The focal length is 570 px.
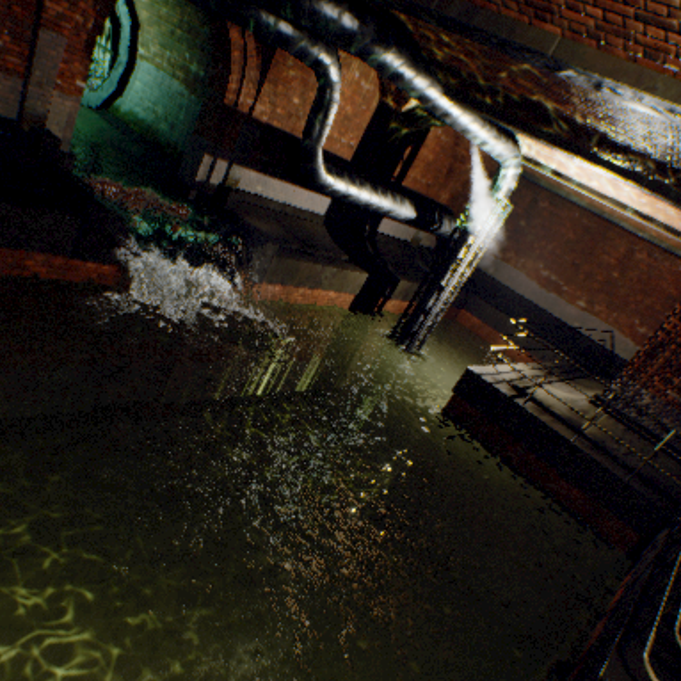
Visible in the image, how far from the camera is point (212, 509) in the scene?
1261cm

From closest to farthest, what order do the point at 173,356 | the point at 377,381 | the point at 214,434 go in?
the point at 173,356
the point at 214,434
the point at 377,381

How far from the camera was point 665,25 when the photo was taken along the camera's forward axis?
4354 millimetres

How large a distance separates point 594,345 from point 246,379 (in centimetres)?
1470

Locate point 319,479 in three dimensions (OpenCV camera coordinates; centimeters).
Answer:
(-65, 401, 1577)

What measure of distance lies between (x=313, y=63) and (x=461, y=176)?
38.1 feet

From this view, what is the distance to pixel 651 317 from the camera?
22700mm

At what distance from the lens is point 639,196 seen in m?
13.3

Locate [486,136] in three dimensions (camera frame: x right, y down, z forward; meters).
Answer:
(3.01, -4.20, 13.39)

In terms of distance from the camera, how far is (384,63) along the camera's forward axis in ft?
32.6

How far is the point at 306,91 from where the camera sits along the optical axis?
15.0 meters

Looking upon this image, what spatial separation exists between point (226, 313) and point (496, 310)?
13.1 metres

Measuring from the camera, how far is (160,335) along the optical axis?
12750mm

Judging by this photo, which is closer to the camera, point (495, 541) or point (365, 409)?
point (495, 541)

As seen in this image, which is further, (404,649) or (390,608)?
(390,608)

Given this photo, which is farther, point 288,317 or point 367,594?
point 288,317

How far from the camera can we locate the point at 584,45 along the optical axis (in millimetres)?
5116

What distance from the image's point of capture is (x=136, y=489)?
11692 millimetres

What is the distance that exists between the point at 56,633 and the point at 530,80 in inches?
433

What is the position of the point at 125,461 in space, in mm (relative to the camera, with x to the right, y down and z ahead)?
(-4825, 2728, 12019)

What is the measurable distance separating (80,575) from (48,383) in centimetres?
389

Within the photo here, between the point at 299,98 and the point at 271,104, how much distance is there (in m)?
1.18

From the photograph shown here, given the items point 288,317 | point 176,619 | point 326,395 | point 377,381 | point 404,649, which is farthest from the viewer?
point 326,395
